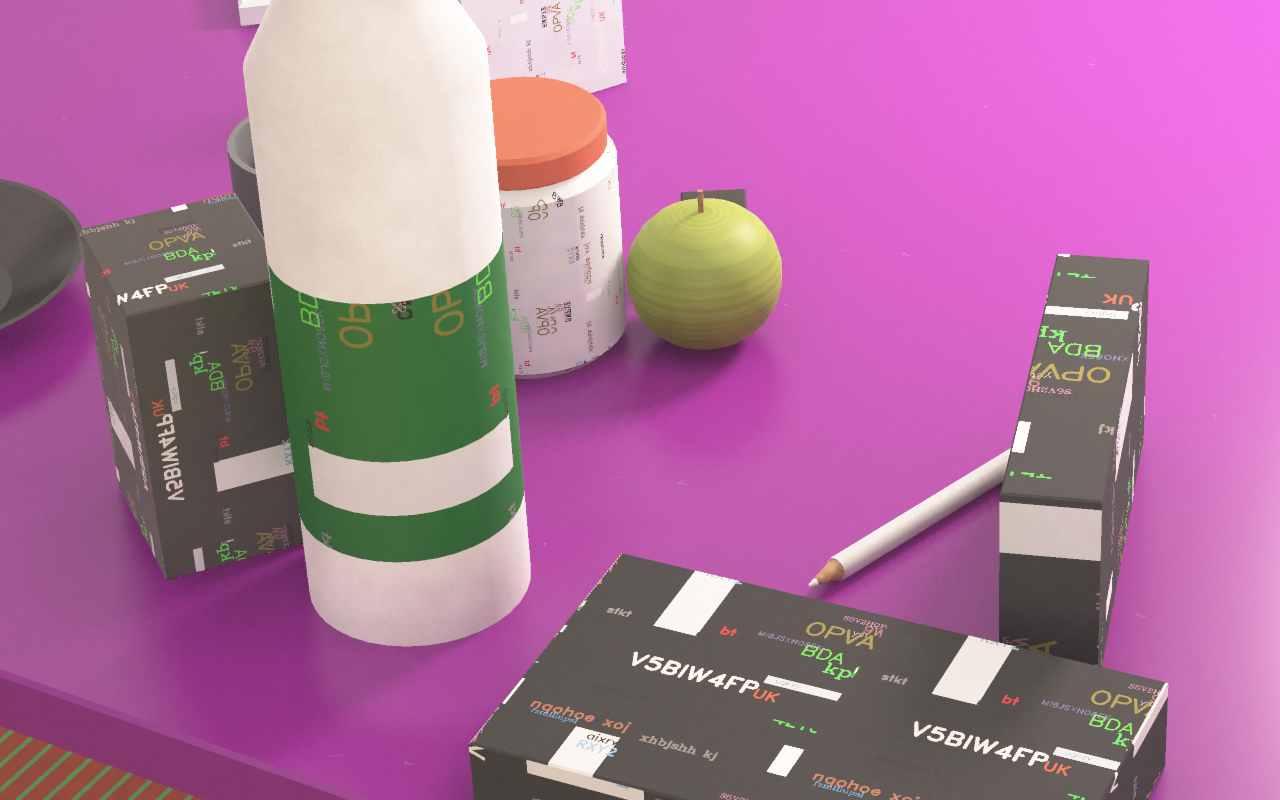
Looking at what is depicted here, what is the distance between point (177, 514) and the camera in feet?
4.515

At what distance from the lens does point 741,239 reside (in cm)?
148.2

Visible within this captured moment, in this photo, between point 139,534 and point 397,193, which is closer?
point 397,193

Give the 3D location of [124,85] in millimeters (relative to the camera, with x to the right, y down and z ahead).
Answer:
(-259, -158, 1751)

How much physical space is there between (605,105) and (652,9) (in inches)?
4.11

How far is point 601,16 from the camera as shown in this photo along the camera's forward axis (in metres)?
1.698

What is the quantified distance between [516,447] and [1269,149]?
1.556 feet

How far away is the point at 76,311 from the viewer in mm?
1569

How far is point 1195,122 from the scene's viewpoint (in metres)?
1.662

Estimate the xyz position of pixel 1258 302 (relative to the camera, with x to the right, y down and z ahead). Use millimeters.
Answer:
(270, -43, 1524)

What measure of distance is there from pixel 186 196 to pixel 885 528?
1.445ft

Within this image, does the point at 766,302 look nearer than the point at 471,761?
No

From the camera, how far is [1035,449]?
128.2 cm

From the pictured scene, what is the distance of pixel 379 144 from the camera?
1.226 m

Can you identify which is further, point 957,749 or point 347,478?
point 347,478

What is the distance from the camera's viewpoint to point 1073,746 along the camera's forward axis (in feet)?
3.975

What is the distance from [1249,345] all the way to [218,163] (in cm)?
50.7
